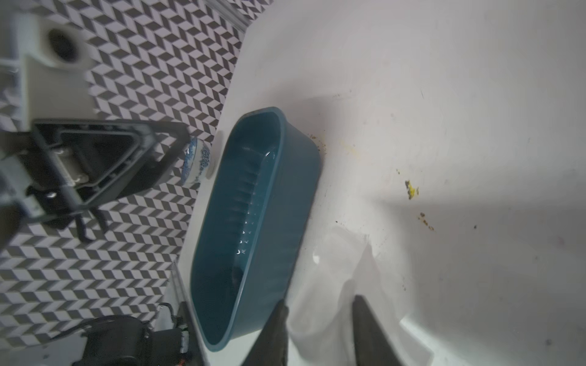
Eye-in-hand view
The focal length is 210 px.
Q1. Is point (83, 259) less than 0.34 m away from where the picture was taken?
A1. no

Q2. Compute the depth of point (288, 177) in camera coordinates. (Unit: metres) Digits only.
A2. 0.192

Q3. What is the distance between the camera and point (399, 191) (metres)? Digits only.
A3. 0.162

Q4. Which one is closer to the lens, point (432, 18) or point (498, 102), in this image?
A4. point (498, 102)

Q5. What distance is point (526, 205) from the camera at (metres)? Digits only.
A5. 0.110

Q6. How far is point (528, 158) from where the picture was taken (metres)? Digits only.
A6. 0.114

